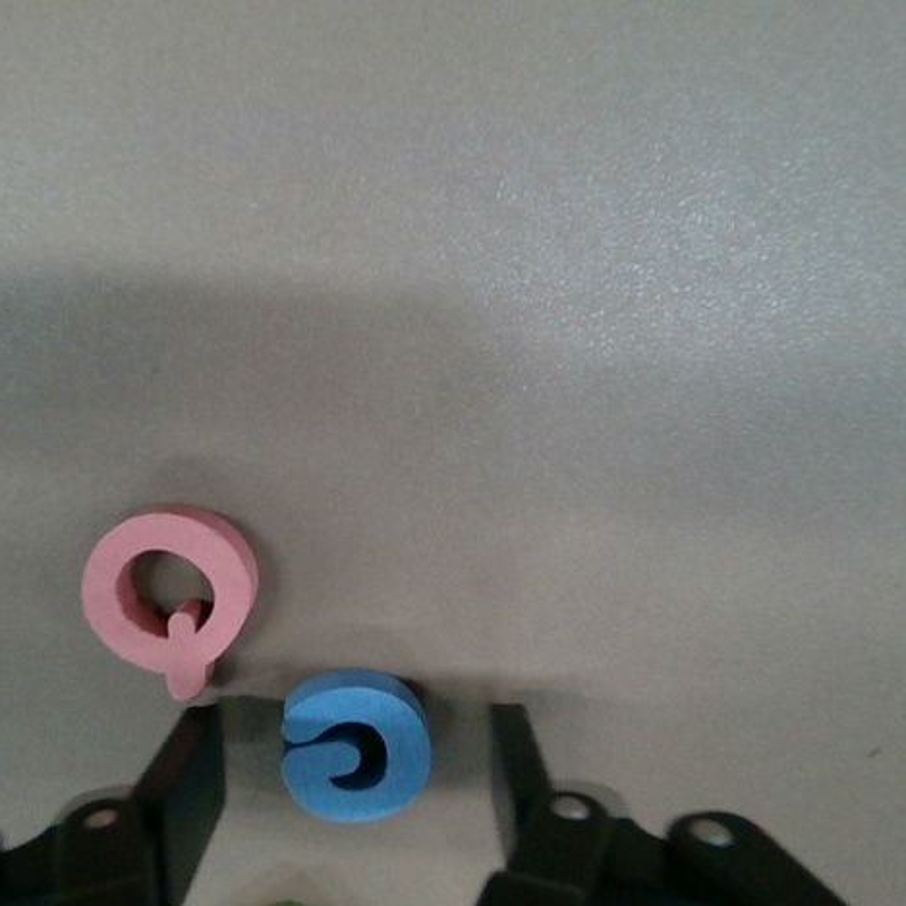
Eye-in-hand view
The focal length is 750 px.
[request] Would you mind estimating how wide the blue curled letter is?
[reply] Somewhere near 0.030 m.
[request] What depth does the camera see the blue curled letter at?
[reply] That's 0.151 m.
